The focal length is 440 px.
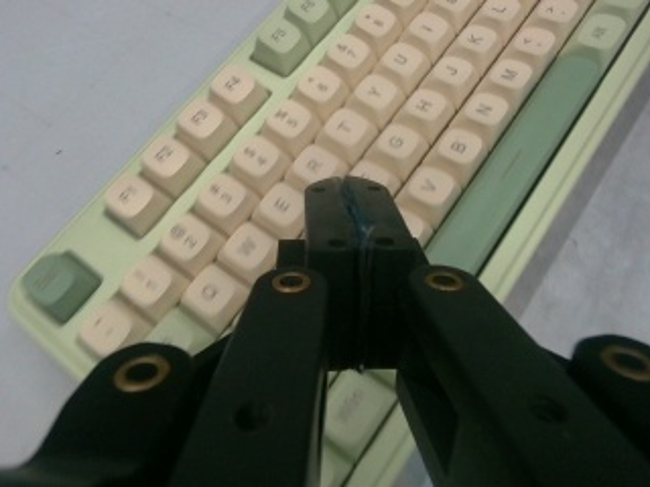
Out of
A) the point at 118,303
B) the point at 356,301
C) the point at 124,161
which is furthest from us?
the point at 124,161

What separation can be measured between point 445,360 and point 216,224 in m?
0.103

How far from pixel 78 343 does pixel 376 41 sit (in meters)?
0.155

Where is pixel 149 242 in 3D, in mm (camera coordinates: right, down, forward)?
(-62, 0, 154)

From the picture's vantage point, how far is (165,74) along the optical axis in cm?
22.7

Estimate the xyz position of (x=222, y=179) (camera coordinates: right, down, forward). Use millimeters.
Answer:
(-36, -22, 153)

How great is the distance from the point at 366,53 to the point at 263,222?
79 mm

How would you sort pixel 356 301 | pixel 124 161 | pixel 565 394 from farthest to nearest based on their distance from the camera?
pixel 124 161
pixel 356 301
pixel 565 394

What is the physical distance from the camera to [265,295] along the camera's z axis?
7.6 cm

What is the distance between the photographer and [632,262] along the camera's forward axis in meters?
0.160

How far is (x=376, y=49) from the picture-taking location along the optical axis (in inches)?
6.83

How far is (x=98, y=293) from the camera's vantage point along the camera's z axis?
14.8 cm

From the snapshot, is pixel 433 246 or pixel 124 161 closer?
pixel 433 246

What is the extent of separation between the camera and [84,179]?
205mm

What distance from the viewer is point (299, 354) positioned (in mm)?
63

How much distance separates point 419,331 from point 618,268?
12.3cm

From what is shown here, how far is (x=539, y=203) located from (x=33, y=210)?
215mm

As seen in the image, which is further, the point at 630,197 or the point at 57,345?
the point at 630,197

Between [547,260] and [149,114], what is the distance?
0.629 feet

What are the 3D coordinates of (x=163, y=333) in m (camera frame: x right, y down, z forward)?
(-0.050, 0.028, 0.136)

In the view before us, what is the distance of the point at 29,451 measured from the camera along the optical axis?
6.20 inches

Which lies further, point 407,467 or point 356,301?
point 407,467

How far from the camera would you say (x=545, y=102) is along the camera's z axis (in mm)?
158
